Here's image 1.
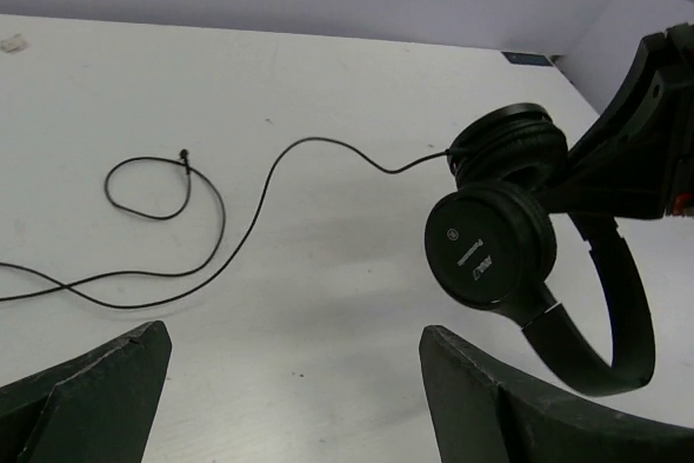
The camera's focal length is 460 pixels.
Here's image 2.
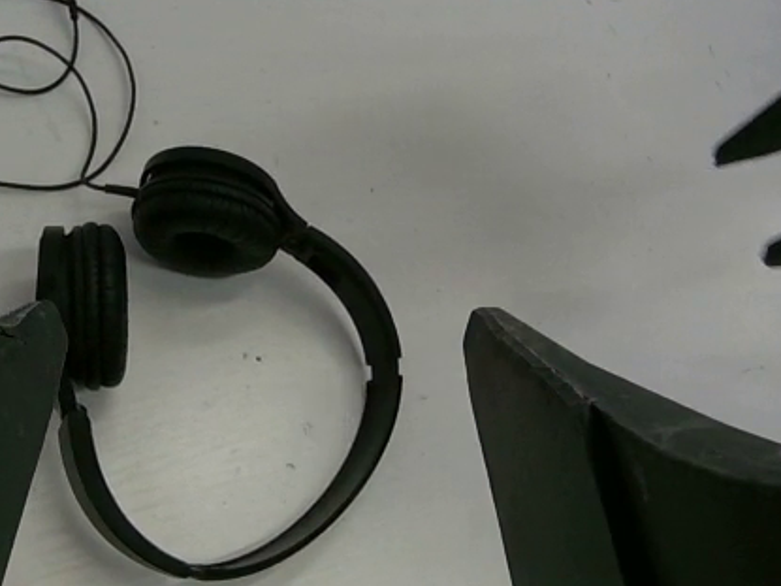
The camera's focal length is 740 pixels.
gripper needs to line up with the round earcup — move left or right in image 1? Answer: Right.
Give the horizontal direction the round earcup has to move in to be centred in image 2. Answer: Right.
